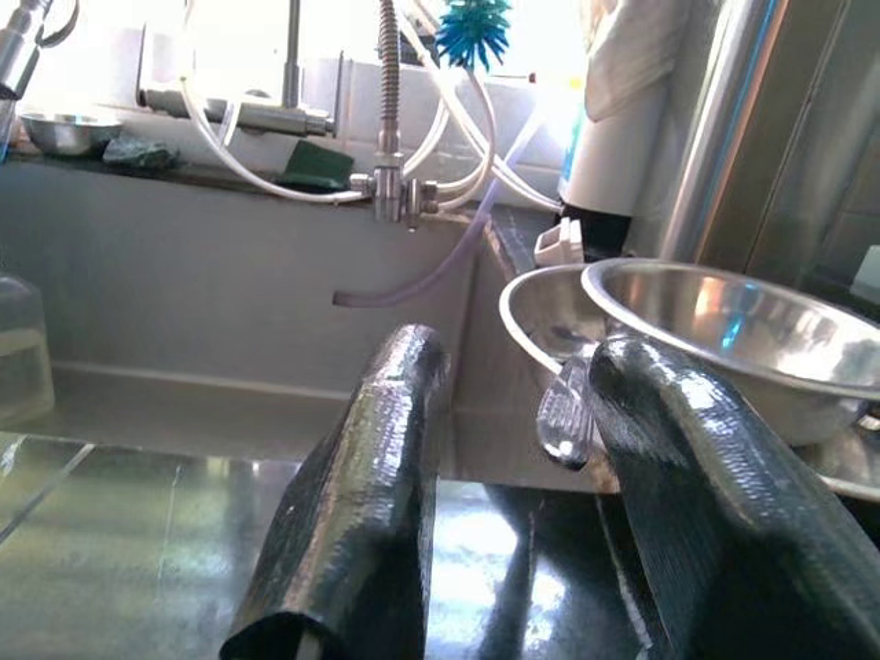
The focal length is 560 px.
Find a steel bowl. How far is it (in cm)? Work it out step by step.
Location: (57, 134)
Opposite edges: (69, 156), (71, 115)
Apparent size = sqrt((71 - 69)^2 + (156 - 115)^2) = 41 px
Physical size ≈ 4.1 cm
Depth = focal length * physical size / apparent size = 560 * 4.1 / 41 = 56.0 cm
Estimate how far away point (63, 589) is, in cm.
10.5
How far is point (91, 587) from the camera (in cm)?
10.6
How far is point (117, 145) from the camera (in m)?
0.539
